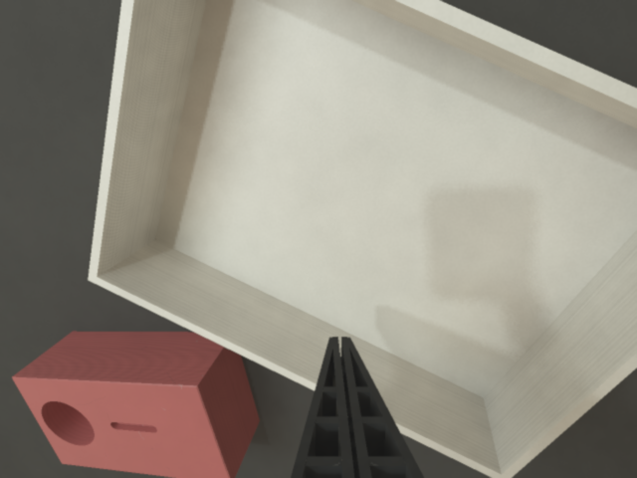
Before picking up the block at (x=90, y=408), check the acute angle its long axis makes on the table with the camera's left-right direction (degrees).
9 degrees.
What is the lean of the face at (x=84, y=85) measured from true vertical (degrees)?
90 degrees.
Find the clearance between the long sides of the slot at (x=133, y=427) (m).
0.005 m.
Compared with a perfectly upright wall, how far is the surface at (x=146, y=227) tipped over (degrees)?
0 degrees.
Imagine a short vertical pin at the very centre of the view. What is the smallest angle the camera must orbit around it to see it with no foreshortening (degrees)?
64 degrees.
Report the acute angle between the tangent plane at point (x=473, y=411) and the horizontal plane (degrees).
90 degrees.
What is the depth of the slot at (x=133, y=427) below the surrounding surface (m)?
0.003 m.
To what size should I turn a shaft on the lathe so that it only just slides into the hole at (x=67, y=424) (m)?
0.032 m.
